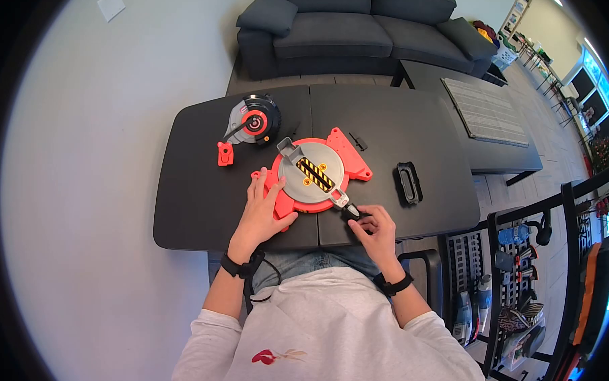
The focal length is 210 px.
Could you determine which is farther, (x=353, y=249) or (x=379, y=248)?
(x=353, y=249)

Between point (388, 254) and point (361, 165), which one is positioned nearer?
point (388, 254)

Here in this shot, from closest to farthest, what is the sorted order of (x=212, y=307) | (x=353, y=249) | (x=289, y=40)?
(x=212, y=307)
(x=353, y=249)
(x=289, y=40)

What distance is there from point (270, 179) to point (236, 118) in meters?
0.175

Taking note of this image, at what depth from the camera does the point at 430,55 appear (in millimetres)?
1118

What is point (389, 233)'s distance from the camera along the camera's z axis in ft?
1.237

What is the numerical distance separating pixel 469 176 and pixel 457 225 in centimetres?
17.0

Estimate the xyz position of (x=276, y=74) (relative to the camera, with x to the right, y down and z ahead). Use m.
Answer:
(-0.219, -0.883, 1.392)

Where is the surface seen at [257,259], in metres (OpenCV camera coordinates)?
(-0.102, 0.147, 0.418)

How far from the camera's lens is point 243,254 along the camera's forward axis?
0.367 metres

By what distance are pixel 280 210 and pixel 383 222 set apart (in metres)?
0.214

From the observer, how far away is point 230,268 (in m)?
0.353

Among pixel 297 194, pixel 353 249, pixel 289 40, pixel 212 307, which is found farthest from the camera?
pixel 289 40

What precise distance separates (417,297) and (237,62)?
1.717 meters

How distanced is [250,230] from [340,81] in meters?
1.419

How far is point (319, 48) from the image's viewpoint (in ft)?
3.732

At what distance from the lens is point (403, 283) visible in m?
0.360

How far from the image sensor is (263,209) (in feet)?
1.357

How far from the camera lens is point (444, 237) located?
958mm

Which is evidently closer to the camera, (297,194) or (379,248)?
(379,248)

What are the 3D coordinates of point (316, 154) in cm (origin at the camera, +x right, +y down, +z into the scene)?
(2.8, -8.2, 47.2)

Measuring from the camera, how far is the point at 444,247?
956 millimetres

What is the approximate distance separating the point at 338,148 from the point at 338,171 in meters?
0.059
